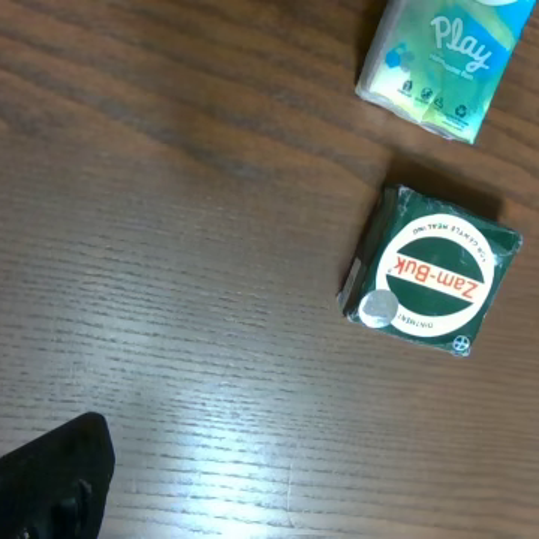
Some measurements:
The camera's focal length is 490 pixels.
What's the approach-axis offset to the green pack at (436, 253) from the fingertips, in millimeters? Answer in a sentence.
The along-axis distance from the fingertips to the green pack at (436, 253) works out to 117 millimeters.
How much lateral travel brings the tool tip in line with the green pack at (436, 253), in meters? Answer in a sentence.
The lateral move that lines the hand up with the green pack at (436, 253) is 0.041 meters to the right.
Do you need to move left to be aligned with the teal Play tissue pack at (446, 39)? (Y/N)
N
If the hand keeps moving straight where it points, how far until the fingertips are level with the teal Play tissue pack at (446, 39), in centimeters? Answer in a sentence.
Ignoring sideways offset, the teal Play tissue pack at (446, 39) is ahead of the fingertips along the tool axis by 12.9 centimeters.
